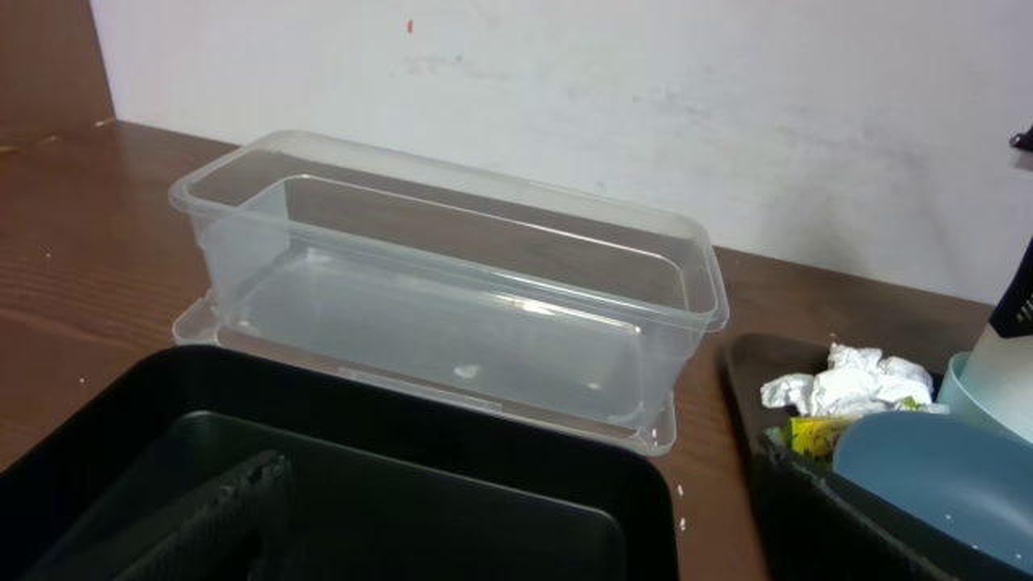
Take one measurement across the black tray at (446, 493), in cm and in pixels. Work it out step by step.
Real span ≈ 26.9 cm
Edges: (18, 462), (649, 464)
Span in the image = √((649 − 18)² + (464 − 462)²) = 631 px
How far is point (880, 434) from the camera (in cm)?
31.7
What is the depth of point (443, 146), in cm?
59.4
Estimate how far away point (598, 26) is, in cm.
51.4
